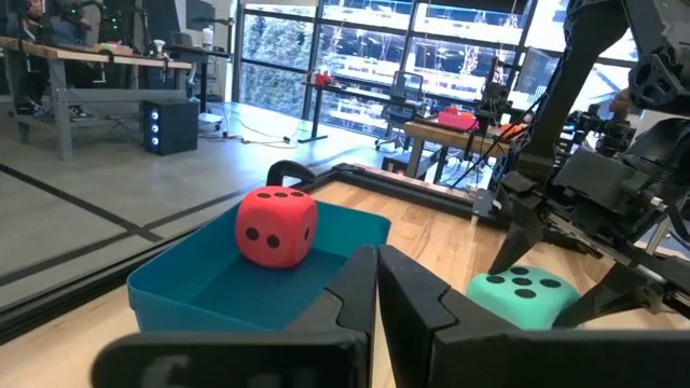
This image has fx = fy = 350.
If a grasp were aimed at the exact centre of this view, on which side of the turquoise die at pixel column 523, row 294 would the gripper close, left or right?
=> left
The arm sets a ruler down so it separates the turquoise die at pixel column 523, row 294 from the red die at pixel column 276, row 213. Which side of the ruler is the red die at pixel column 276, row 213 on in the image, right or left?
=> left
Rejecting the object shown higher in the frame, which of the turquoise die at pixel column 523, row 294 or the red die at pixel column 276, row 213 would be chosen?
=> the turquoise die
